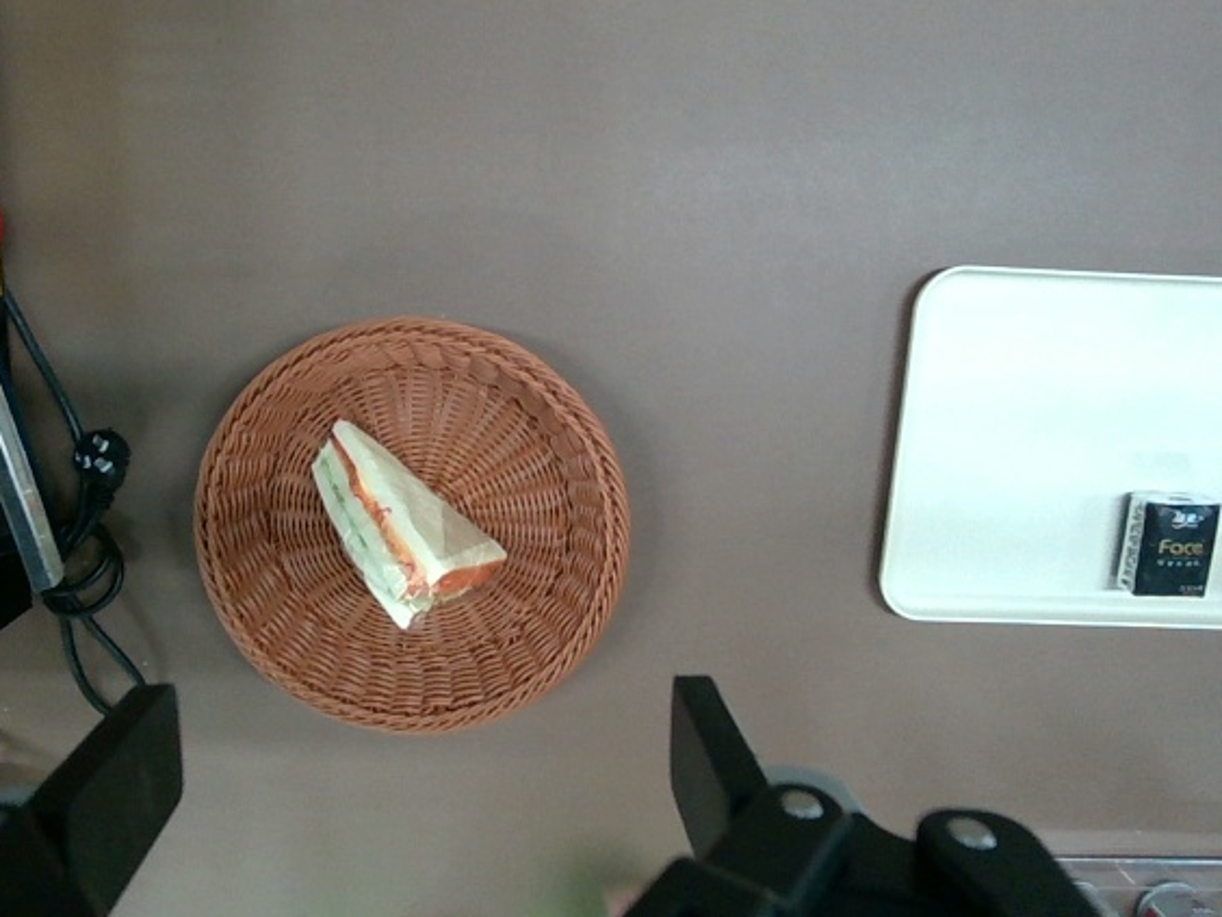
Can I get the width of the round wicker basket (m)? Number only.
0.293
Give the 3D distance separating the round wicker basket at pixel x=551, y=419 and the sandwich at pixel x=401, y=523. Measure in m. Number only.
0.127
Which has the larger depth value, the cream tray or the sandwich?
cream tray
